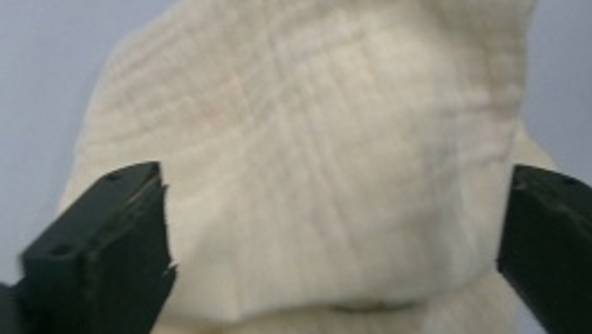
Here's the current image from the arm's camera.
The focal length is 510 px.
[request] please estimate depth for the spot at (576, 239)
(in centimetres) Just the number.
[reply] 8.1
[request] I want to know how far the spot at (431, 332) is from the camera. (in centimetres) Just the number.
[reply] 14.3
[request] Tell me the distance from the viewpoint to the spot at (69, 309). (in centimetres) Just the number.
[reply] 7.2
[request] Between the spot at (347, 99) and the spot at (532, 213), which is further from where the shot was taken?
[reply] spot at (347, 99)
